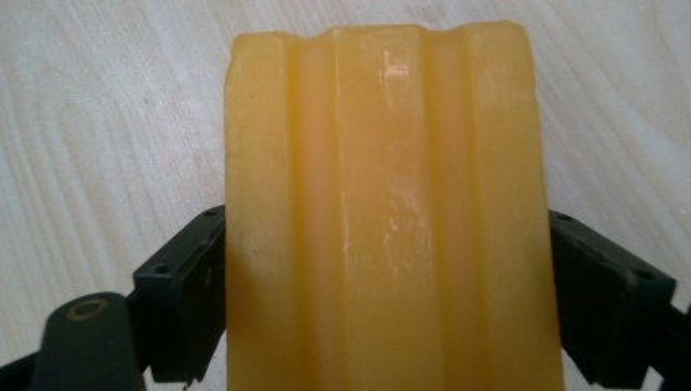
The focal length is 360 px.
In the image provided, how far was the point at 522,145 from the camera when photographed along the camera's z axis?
0.261 feet

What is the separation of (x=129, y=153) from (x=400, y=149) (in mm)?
85

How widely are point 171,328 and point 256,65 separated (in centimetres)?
5.7

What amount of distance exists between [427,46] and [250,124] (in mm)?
44

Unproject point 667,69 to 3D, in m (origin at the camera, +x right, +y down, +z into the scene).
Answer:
(0.099, -0.039, 0.108)

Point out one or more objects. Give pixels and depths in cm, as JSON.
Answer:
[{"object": "yellow ridged block", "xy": [383, 212], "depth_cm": 7.7}]

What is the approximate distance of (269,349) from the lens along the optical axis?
2.66 inches

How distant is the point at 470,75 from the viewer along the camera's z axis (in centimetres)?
8.1

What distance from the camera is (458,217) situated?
7.9cm

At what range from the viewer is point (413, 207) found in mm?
77

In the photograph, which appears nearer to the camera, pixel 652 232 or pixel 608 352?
pixel 608 352

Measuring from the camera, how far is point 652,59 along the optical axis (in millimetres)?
108

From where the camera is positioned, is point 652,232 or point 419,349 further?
point 652,232

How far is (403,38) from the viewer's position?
0.262ft

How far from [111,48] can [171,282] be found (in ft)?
0.306

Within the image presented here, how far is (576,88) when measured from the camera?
108 millimetres

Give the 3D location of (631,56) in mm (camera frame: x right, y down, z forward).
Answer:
(88, -43, 108)

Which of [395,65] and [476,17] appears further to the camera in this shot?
[476,17]
